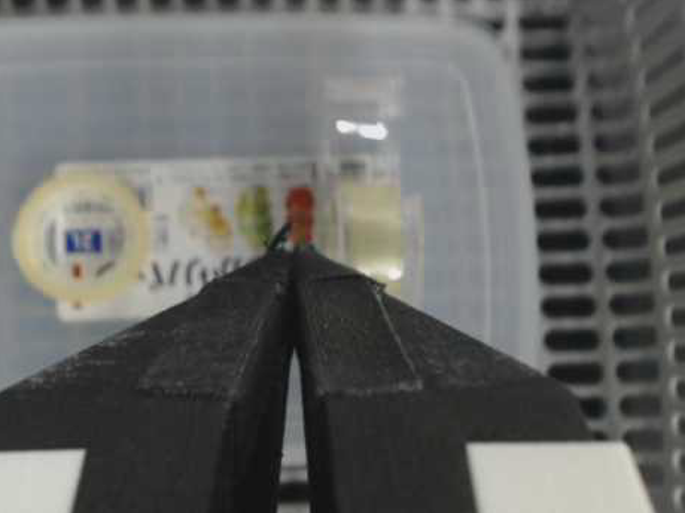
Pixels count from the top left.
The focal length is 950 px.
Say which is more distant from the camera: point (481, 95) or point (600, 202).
point (600, 202)
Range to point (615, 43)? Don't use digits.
forty centimetres
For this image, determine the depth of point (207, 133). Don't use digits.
thirty-three centimetres
